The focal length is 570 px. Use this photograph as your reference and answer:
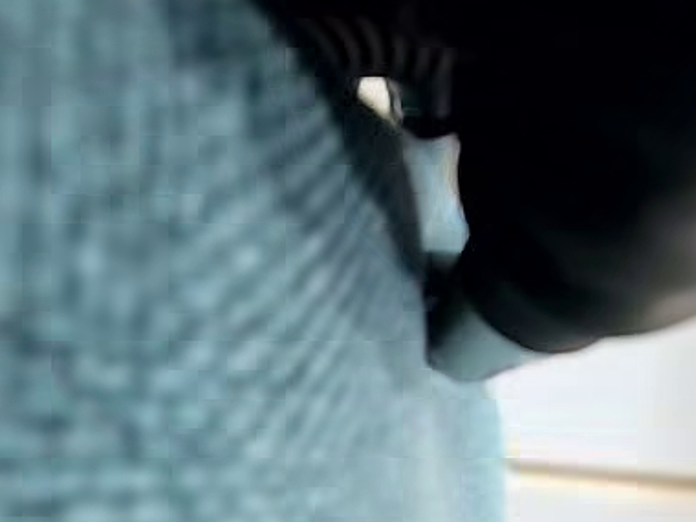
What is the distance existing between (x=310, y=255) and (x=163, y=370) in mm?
24

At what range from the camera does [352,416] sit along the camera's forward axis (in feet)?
0.266

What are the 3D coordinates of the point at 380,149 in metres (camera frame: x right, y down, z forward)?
(0.005, -0.016, 0.088)

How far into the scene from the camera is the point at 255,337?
6.4cm

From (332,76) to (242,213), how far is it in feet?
0.083

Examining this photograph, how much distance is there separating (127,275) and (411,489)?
0.069 meters

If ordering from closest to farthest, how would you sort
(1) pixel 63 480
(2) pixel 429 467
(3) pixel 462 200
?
(1) pixel 63 480 < (3) pixel 462 200 < (2) pixel 429 467

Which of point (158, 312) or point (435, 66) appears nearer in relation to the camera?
point (158, 312)

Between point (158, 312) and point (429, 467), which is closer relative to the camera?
point (158, 312)

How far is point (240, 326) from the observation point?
6.3 cm

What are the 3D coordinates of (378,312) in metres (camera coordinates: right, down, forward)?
(0.005, 0.008, 0.087)

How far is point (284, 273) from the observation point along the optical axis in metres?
0.069

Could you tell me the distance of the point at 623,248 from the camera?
61 millimetres

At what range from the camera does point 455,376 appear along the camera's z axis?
0.113 meters

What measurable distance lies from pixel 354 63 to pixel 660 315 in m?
0.053

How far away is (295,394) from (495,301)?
31 millimetres

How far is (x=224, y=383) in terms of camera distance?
0.061 m

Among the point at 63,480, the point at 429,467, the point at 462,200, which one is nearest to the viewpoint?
the point at 63,480

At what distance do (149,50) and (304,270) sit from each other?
2.8 cm

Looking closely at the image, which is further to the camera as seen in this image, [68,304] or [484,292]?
[484,292]

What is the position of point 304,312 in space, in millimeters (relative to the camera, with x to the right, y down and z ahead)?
(-5, 6, 72)

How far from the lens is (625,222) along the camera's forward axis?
5.9 centimetres

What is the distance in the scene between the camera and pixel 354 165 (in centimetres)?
8.1
